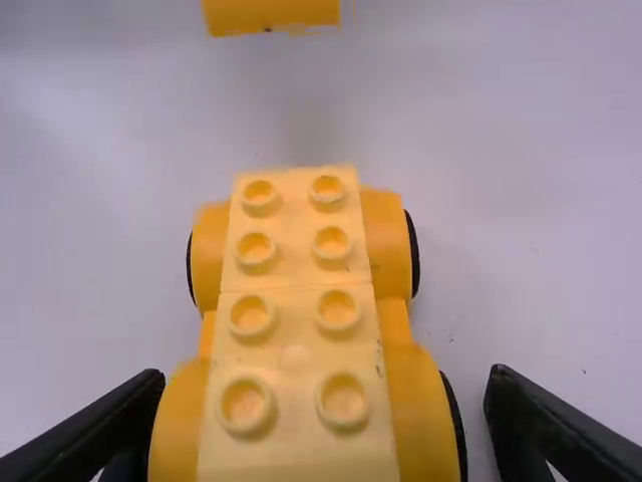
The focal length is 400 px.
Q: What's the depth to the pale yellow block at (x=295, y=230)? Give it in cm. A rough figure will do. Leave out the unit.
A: 9
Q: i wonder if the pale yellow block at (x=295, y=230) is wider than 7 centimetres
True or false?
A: false
